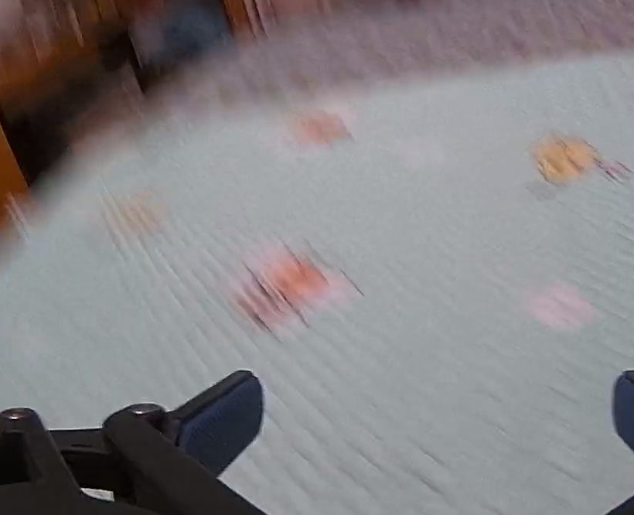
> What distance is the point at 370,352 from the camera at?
I'd say 17.5 in.
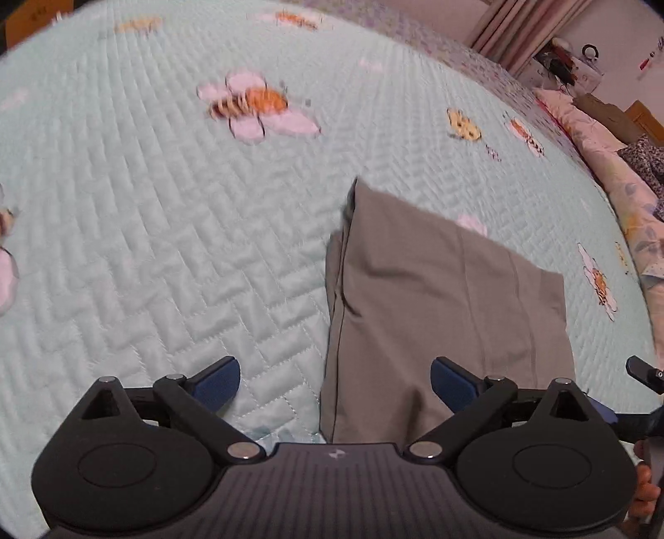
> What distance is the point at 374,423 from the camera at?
I'd say 5.7 in.
